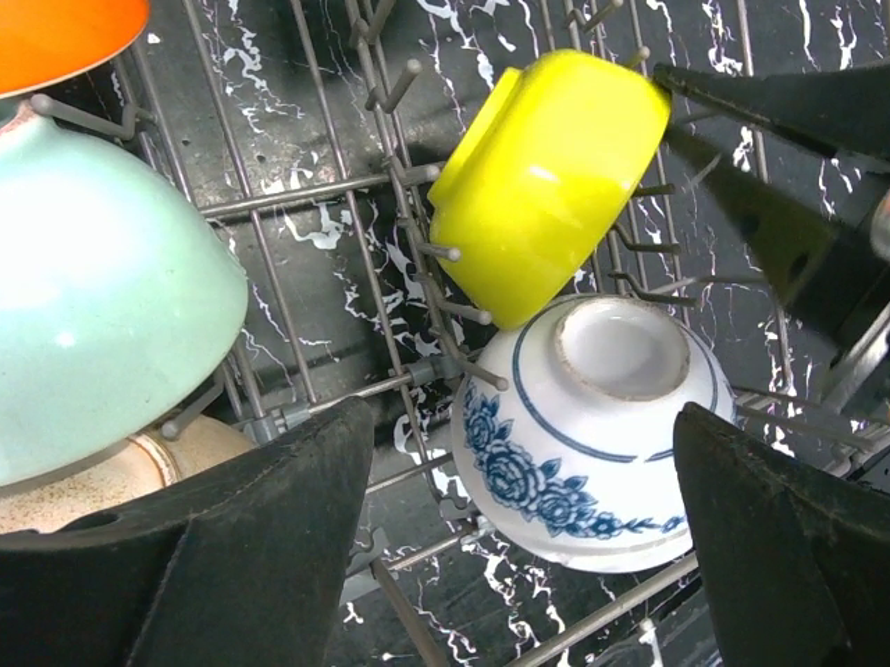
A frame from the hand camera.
the white bowl at [563, 438] or the glossy yellow round bowl at [547, 166] closer to end-of-arm tool: The white bowl
the orange bowl at [27, 42] from gripper fingertips: 14.4 cm
